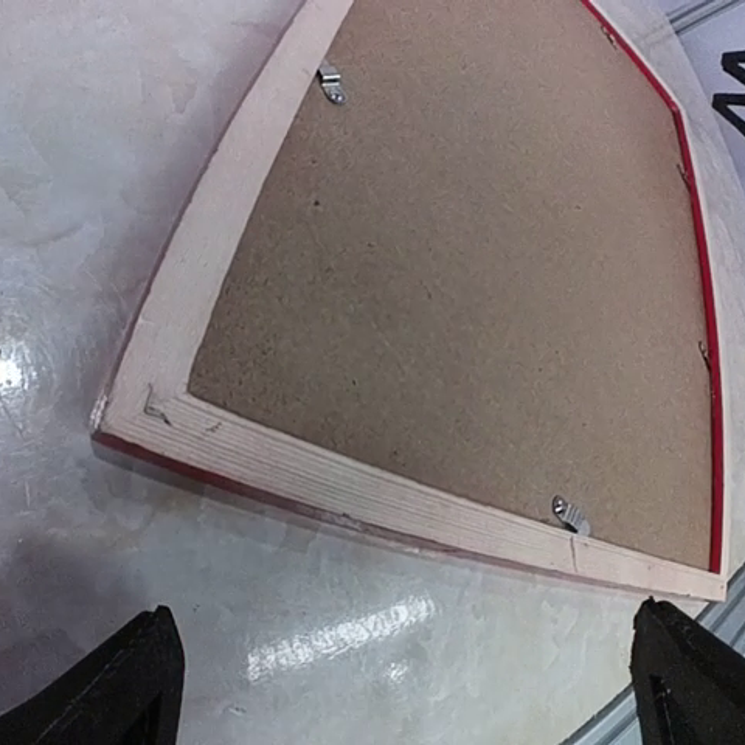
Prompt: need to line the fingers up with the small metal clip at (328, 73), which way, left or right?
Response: left

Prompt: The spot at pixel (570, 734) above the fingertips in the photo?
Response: no

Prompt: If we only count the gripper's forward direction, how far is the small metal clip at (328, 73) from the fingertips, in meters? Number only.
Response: 0.136

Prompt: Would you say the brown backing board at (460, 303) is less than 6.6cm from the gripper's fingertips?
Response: no

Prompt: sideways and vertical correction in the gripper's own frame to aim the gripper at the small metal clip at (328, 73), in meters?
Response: 0.024 left, 0.106 up

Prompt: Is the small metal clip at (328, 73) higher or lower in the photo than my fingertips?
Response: higher

